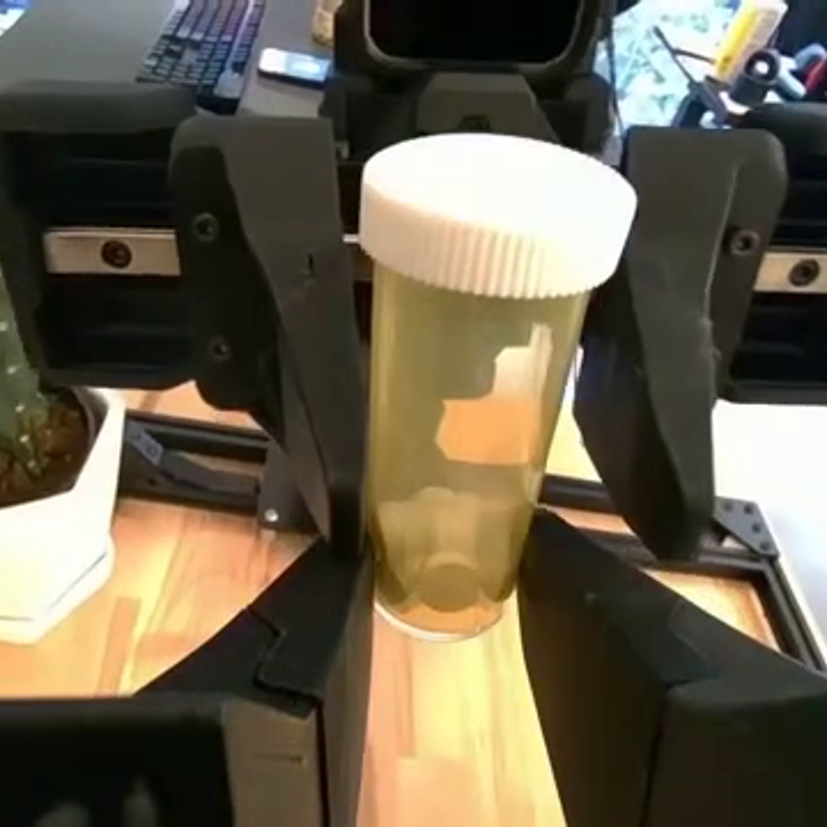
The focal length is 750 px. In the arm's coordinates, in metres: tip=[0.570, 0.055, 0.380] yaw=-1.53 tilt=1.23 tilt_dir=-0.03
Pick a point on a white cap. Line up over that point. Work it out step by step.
White cap: at (497, 214)
Where the gripper would land: (448, 540)
Error right in the picture ~ -0.010 m, after correcting for the viewing angle (in raw pixels, the point is right of the landing spot)
Error up in the picture ~ -0.006 m, after correcting for the viewing angle (in raw pixels, the point is above the landing spot)
Picture right, in the arm's axes = (cos(yaw), sin(yaw)) = (cos(-1.53), sin(-1.53)) = (0.041, -0.999)
Picture up, in the arm's axes = (-sin(yaw), cos(yaw)) = (0.999, 0.041)
Move = error right * picture right + error up * picture up = -0.010 * (0.041, -0.999) + (-0.006) * (0.999, 0.041) = (-0.006, 0.010) m
Target = tip + move = (0.570, 0.055) + (-0.006, 0.010) = (0.564, 0.065) m
Length of the move = sqrt((-0.006)**2 + 0.010**2) = 0.012 m
Lined up before the move (within 0.02 m)? 0.012 < 0.02, so yes
